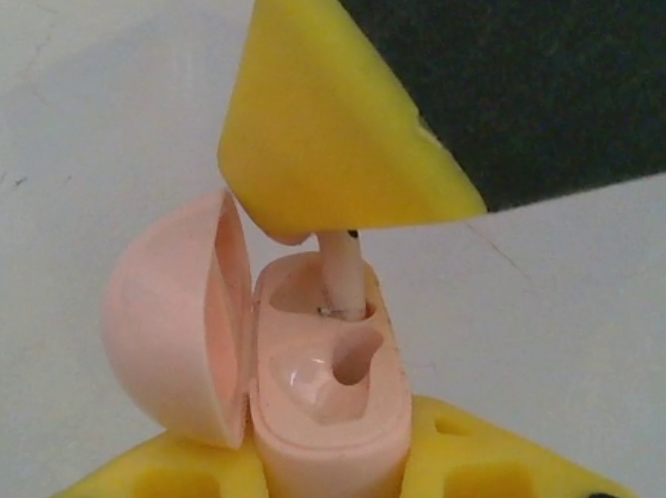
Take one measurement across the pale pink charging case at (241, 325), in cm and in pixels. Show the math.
Actual size ≈ 4.3 cm
Edge pixels: (142, 235), (401, 471)
Apparent size = √((401 - 142)² + (471 - 235)²) = 350 px
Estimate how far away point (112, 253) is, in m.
0.294
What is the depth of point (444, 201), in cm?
6.2
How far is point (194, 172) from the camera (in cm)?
34.7
